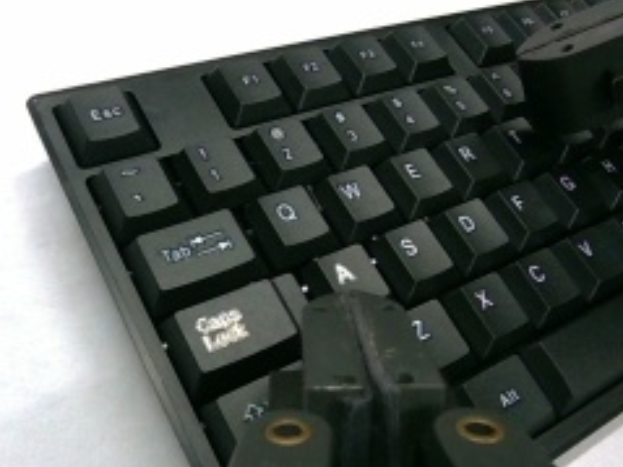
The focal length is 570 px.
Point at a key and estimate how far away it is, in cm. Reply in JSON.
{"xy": [230, 337], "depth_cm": 11.3}
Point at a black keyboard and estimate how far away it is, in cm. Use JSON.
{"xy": [293, 173], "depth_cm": 13.6}
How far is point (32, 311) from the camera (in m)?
0.127
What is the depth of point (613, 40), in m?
0.133
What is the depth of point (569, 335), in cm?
13.4
